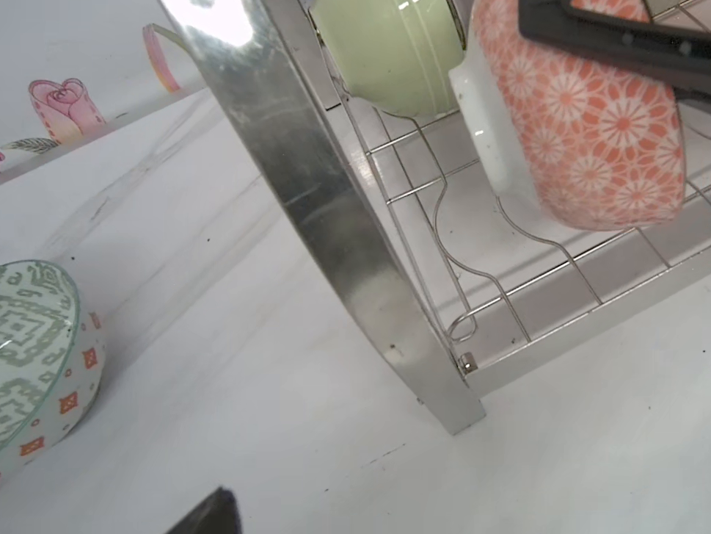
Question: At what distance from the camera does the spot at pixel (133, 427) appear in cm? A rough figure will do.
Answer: 34

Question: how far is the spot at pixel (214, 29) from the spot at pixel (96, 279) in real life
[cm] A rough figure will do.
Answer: 33

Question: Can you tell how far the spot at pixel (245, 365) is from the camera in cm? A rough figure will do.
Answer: 33

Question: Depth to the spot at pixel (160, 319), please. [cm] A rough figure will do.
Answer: 37

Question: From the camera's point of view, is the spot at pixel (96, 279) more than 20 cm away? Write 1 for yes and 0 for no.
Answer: 1

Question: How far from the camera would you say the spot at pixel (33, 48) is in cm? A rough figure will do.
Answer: 49

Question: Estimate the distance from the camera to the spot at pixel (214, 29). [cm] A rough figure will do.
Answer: 12

